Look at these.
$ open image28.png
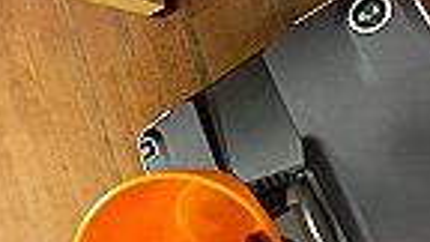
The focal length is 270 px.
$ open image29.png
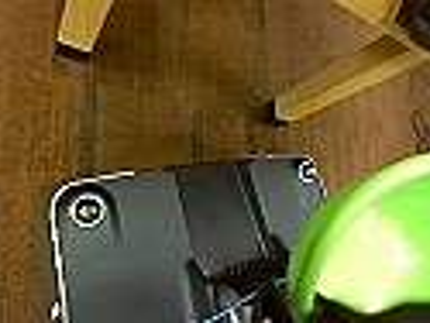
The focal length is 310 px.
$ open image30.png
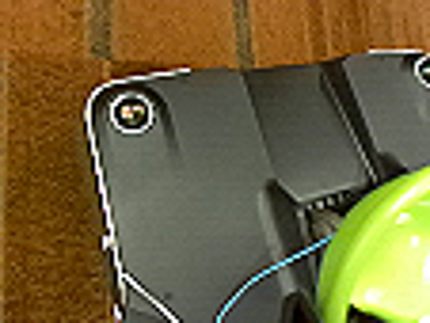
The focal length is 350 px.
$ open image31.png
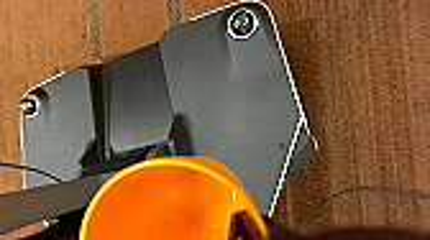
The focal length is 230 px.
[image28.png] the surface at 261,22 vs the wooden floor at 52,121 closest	the surface at 261,22
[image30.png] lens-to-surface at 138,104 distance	46.2 centimeters
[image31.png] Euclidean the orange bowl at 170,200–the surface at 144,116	38.7 centimeters
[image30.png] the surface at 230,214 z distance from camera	45.7 centimeters
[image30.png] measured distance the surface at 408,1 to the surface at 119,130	103.7 centimeters
